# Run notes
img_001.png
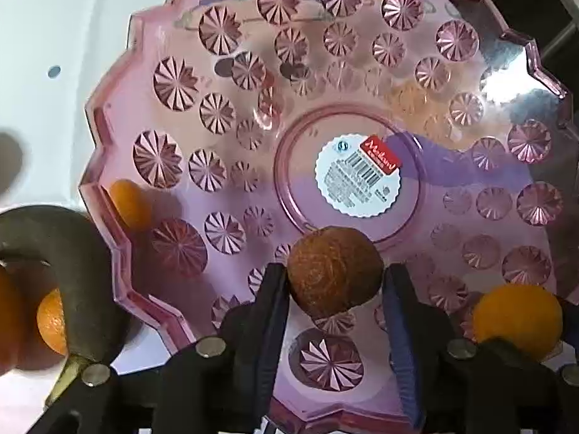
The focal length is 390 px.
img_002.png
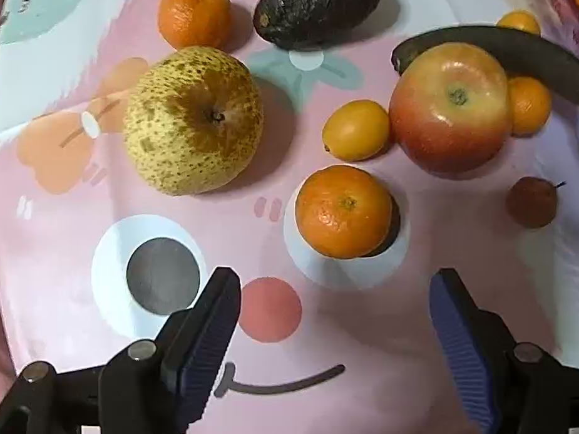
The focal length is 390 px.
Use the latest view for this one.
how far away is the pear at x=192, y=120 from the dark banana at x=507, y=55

183 mm

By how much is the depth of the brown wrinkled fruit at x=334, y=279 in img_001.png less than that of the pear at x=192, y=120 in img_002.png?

44 mm

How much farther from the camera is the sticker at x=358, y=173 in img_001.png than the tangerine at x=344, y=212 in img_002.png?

62 mm

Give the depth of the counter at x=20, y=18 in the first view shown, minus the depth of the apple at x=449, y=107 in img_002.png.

41 mm

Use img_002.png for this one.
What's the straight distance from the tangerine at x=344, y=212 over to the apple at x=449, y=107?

70 mm

